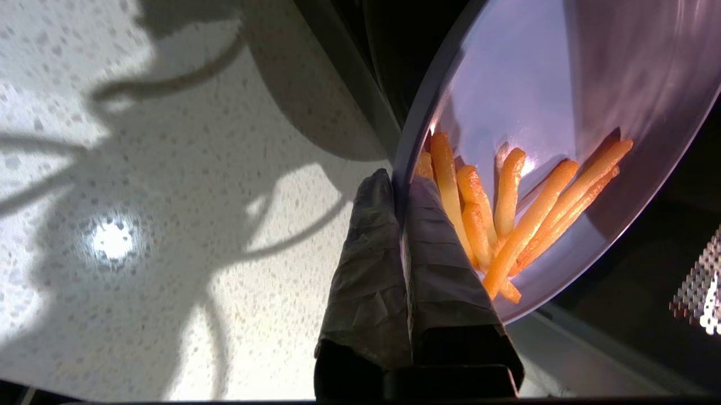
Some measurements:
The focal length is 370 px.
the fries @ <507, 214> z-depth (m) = 0.168
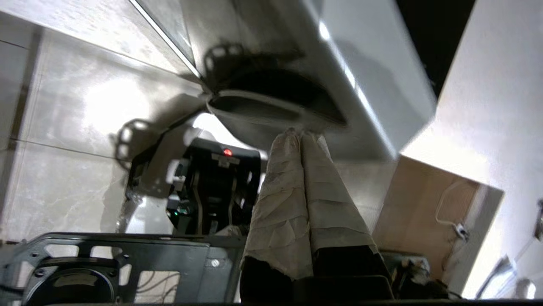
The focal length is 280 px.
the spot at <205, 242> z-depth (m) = 0.427
